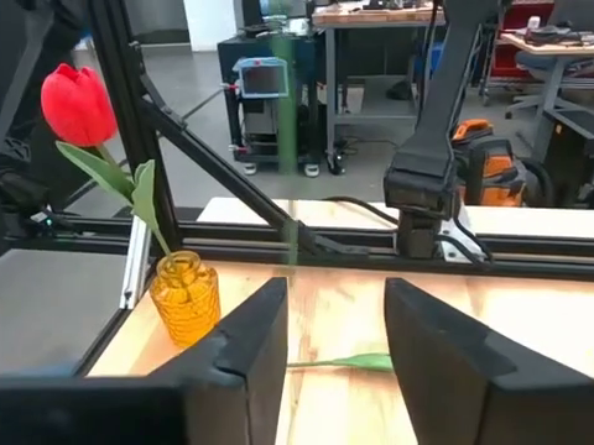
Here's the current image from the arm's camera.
1. How much distance separates the camera from the leaning red flower near (78, 105)? Tell me briefly.
I'd say 8.8 in.
2. Tell me the distance from the viewpoint to the green leaf near (354, 362). Tell me briefly.
It's about 16.2 in away.
3. How far does the camera sit from the yellow vase near (186, 297)? Tell me briefly.
The depth is 16.5 in.
4. Give me the depth of the spot at (20, 140). Tell me briefly.
22.8 in.
5. What is the distance between the spot at (20, 140) and the yellow vase near (186, 297), measured point to point? Tell me briefly.
Close to 15.0 in.
